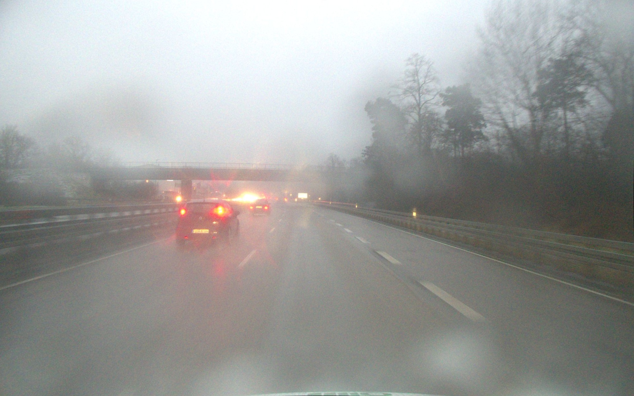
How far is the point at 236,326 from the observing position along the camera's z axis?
6445 millimetres

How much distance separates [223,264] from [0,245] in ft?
19.2

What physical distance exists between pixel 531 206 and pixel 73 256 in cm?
2361

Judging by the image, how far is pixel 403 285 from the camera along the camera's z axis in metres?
9.57

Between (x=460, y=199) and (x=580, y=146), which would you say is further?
(x=460, y=199)

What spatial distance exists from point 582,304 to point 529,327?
7.02ft

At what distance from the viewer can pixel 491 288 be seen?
9.75 metres

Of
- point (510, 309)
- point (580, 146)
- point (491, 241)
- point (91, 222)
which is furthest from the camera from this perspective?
point (580, 146)

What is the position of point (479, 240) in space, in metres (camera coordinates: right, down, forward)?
(5.95, 1.66, 20.15)

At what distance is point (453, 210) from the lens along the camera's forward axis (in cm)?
4198

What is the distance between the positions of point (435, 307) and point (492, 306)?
0.93 m

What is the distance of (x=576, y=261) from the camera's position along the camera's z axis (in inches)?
588

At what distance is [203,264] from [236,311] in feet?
26.6

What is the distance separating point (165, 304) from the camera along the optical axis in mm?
7668

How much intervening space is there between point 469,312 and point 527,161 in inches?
1100

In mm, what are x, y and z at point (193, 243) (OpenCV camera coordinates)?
(-3637, 1308, 15041)

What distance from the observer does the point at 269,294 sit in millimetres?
8541

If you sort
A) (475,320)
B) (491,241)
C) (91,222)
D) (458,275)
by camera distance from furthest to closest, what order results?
(491,241) → (91,222) → (458,275) → (475,320)

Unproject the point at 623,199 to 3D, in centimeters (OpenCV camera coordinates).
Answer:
(1237, 19, 2188)

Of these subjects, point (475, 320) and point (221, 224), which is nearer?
point (475, 320)

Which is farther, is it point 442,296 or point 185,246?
point 185,246

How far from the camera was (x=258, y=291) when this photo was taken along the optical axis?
8.97 meters

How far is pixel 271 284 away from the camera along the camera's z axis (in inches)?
375
